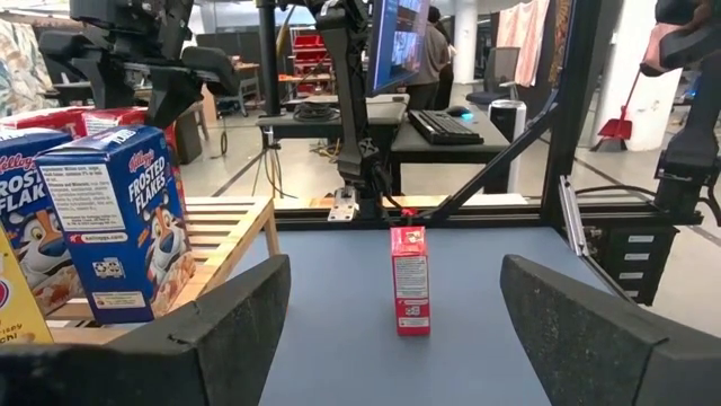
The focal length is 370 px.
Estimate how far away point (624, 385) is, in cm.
6.3
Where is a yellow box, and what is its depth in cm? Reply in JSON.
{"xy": [24, 327], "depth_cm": 17.5}
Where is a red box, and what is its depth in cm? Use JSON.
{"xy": [409, 248], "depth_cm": 41.7}
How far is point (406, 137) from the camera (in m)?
1.184
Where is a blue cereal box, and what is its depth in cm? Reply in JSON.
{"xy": [106, 173], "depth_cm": 20.5}
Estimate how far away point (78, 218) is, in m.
0.214
